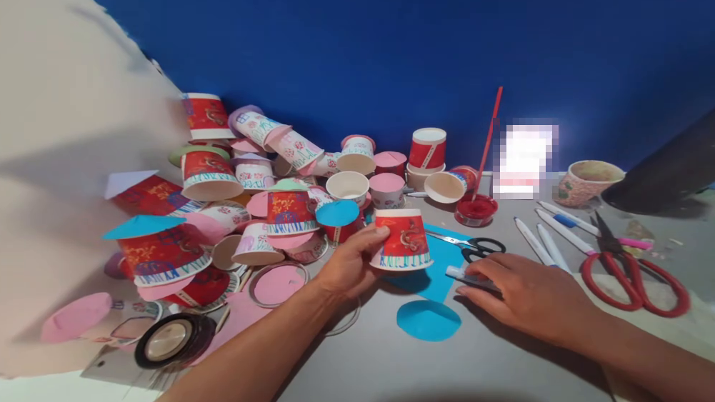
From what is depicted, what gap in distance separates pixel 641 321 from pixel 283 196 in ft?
1.525

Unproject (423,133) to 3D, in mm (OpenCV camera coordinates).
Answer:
(108, -146, 369)

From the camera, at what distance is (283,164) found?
1.512 feet

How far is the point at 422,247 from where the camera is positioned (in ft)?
0.810

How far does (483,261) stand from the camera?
0.243m

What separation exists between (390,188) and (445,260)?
0.176 meters

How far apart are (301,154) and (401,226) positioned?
0.245 m

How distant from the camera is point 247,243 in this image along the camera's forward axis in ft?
1.113

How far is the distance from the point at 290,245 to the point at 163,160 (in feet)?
0.808

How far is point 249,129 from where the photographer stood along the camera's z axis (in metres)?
0.396

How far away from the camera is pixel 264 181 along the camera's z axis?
0.404 m

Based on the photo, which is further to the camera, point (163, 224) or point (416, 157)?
point (416, 157)

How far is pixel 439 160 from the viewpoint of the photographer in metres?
0.382

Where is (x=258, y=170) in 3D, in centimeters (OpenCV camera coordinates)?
(-16.2, -6.6, 40.4)

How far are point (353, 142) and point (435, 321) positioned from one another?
37.1cm

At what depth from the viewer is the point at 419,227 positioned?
0.823 ft

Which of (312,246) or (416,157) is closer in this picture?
(312,246)

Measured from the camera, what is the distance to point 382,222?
0.254 meters

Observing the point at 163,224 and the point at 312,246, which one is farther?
the point at 312,246

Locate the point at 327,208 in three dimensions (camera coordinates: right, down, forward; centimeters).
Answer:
(-4.1, 1.4, 33.5)

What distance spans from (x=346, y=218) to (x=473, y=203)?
0.218 metres
